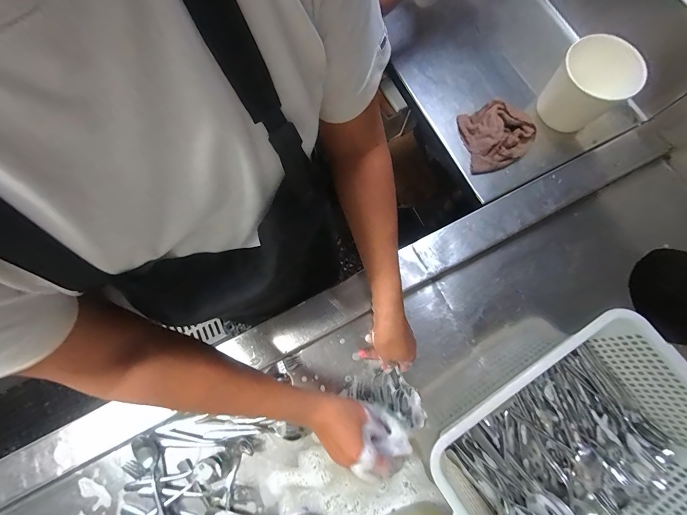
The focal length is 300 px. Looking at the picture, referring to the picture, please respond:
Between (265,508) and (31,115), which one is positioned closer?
(31,115)

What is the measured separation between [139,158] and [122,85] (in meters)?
0.042

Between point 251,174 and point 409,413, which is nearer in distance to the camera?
point 251,174

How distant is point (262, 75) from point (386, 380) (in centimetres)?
50.0

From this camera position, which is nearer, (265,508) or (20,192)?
(20,192)

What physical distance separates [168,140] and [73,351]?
10.22 inches

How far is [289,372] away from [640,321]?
0.565 m

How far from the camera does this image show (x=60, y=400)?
1481mm

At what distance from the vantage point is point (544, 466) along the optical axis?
19.71 inches

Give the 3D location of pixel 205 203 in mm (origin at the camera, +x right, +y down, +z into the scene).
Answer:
(-111, -43, 246)

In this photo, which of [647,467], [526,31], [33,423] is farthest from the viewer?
[33,423]

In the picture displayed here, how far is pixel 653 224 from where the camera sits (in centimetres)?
69.2

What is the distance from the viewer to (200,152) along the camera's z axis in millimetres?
208

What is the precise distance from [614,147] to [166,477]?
114.1 cm

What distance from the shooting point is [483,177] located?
0.609m

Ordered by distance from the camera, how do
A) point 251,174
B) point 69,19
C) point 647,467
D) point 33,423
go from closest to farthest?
point 69,19, point 251,174, point 647,467, point 33,423

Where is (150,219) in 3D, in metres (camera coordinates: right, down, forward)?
(-0.141, -0.027, 0.221)

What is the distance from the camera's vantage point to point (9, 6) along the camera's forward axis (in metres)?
0.121

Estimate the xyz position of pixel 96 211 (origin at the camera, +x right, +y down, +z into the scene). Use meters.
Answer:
(-0.155, -0.029, 0.191)

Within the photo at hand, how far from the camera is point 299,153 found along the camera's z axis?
0.851 ft

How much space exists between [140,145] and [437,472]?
0.504 m

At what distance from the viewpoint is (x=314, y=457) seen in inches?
20.65

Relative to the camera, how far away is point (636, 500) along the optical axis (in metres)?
0.470
